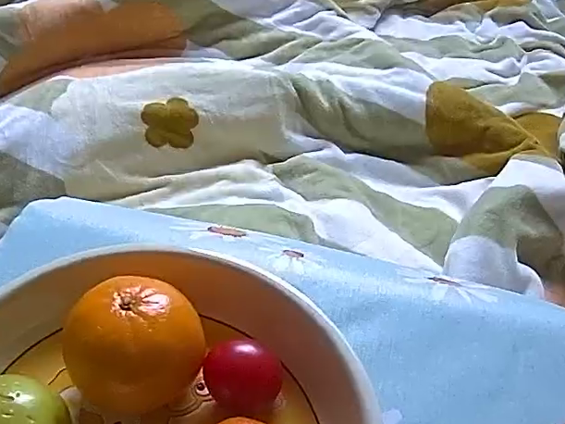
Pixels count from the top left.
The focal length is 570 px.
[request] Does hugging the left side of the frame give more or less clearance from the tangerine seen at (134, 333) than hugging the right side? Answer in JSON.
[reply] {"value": "less"}
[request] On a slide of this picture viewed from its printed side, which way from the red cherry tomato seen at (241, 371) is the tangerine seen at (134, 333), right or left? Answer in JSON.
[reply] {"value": "left"}
